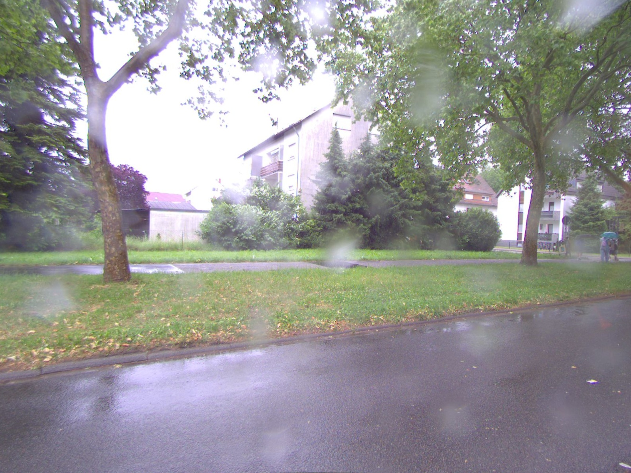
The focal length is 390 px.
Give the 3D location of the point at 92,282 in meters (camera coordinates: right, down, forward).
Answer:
(-4.38, 0.87, 7.68)

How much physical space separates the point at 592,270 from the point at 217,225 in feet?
62.7

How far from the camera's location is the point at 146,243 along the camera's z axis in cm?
2218

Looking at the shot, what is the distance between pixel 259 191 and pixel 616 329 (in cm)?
2290

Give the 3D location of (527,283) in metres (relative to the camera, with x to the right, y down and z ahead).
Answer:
(6.05, 1.29, 11.02)

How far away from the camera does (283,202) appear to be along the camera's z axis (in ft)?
88.5

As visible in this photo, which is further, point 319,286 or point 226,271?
point 226,271

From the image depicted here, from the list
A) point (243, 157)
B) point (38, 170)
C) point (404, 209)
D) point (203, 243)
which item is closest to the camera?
point (38, 170)

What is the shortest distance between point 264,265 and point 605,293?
380 inches

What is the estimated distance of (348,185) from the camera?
30.3 meters

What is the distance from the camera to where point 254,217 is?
79.6ft

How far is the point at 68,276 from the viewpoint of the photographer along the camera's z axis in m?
7.99

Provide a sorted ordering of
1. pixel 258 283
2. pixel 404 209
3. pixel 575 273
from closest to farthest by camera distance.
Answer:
pixel 258 283 < pixel 575 273 < pixel 404 209

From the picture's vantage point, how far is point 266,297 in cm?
745

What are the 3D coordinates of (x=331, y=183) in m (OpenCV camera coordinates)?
(1.24, -3.93, 30.27)

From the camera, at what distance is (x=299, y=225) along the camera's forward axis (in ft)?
95.2

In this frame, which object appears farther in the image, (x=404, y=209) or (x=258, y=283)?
(x=404, y=209)

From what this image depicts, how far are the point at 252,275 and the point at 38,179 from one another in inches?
549

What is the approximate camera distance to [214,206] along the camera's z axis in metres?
24.5

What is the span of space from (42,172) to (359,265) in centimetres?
1520

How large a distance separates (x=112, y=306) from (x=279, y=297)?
279 cm

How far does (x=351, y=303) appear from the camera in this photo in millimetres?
7020

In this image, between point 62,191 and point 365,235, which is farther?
point 365,235
